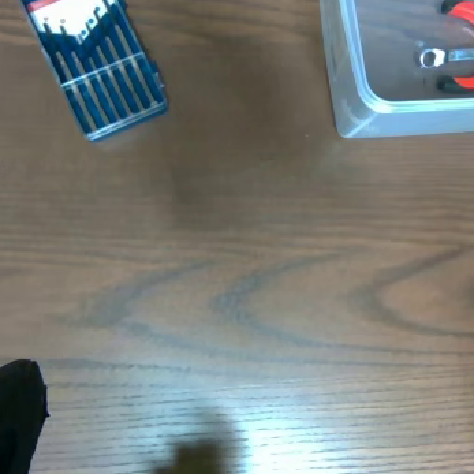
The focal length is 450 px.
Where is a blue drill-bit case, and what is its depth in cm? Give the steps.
Location: (105, 73)
Edges: (53, 69), (133, 30)
Size in pixels = √((133 - 53)² + (69 - 30)²) = 89 px
Real size ≈ 7.0 cm
Depth = focal length · real size / size in pixels = 450 · 7.0 / 89 = 35.4 cm
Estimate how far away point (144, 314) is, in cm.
33.9
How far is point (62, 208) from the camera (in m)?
0.341
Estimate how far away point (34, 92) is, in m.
0.348
